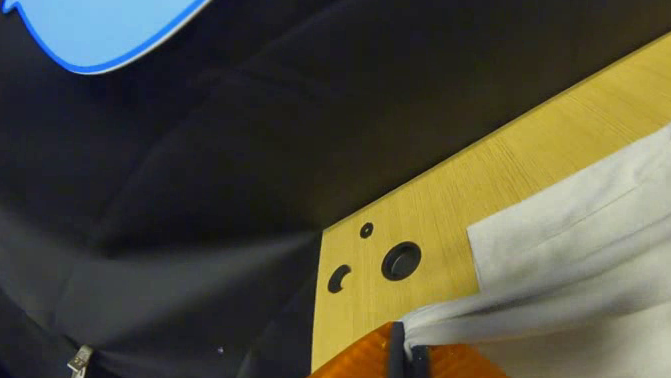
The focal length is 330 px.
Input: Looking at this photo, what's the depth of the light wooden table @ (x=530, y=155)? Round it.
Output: 32 cm.
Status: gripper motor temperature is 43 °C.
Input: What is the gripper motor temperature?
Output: The gripper motor temperature is 43 °C.
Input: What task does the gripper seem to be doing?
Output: It seems to be gripping and moving a piece of white cloth on a wooden surface.
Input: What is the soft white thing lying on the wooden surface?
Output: A piece of white cloth.
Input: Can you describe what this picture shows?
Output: A gripper with orange parts holds a white cloth on a light wooden surface that has a few black round and curved items on it, with black fabric behind and a light blue shape at the top left.
